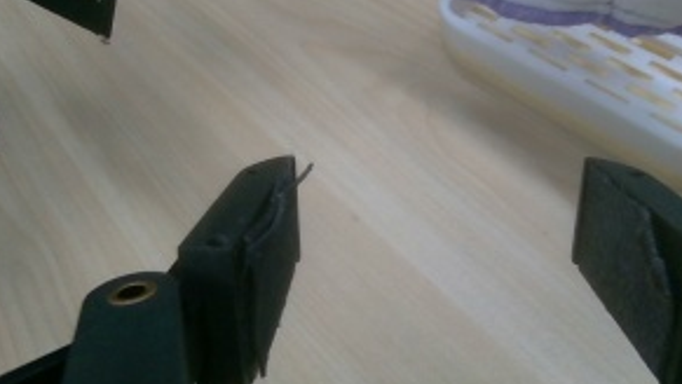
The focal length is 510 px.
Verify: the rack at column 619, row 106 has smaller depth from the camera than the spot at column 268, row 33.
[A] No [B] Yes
[B] Yes
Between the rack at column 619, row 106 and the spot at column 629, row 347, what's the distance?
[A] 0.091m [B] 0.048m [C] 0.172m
[A] 0.091m
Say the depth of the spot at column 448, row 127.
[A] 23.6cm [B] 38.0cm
[A] 23.6cm
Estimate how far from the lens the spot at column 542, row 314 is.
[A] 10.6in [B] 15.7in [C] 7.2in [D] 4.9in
[C] 7.2in
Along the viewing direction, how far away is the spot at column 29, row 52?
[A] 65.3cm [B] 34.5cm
[B] 34.5cm
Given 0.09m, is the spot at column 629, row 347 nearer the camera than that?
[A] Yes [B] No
[B] No
